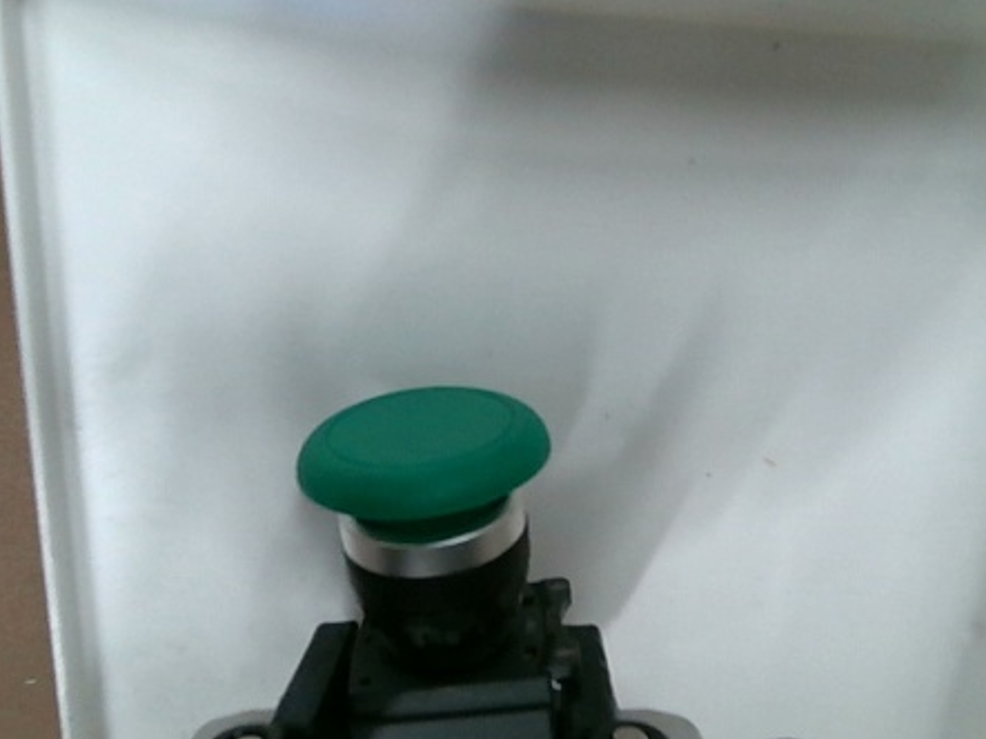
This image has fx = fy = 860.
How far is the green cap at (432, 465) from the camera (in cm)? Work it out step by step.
Real size ~ 3.8 cm
Edges: (299, 465), (541, 465)
Size in the image = 541 - 299 = 242 px
Distance = focal length * real size / size in the image = 860 * 3.8 / 242 = 13.5 cm
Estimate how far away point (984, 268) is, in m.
0.187
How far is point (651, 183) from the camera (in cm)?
18.8
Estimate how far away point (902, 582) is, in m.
0.207
